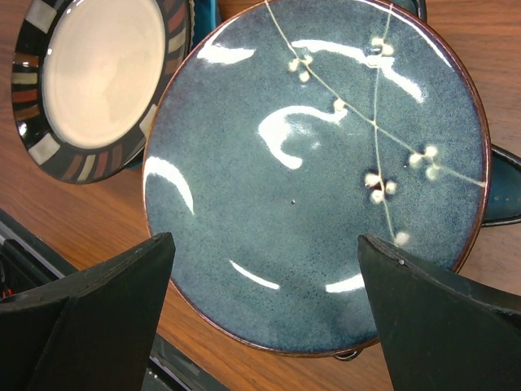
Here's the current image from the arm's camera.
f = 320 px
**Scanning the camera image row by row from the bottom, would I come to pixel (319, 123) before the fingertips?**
No.

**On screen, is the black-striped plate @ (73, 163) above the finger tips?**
Yes.

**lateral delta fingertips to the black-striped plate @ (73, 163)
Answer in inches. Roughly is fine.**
7 inches left or so.

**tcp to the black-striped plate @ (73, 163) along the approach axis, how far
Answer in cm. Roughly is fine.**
That'd be 13 centimetres.

